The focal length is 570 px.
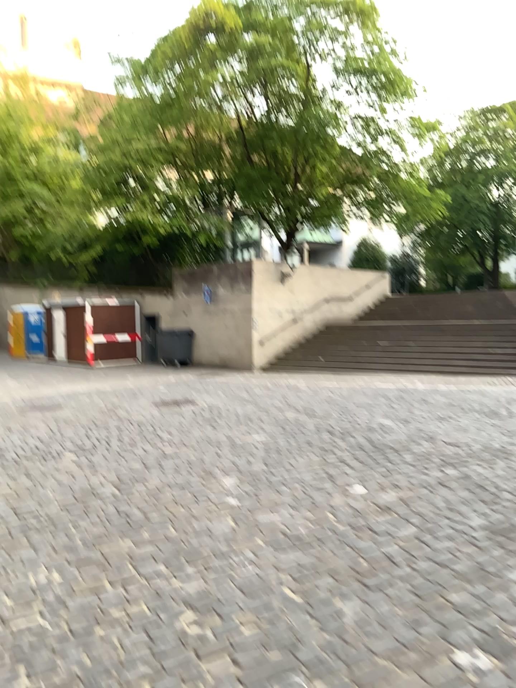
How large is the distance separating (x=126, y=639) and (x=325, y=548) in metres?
1.34

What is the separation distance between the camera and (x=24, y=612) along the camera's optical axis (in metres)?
2.84

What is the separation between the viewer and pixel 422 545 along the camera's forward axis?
3.45m

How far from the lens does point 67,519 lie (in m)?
4.16

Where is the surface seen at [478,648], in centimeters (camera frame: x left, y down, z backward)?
(-92, 129, -242)

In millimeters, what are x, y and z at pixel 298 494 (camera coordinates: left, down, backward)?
(-307, 1192, -4492)

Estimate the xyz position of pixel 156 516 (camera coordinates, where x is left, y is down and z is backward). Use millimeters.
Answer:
(742, 1252, -4133)

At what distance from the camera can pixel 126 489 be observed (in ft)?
15.7

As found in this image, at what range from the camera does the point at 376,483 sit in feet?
15.4

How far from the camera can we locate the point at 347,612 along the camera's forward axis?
2736 millimetres

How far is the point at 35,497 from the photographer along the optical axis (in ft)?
15.4

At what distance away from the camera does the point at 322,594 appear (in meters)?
2.92

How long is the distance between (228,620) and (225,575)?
0.46 m

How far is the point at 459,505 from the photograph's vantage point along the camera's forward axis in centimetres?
410
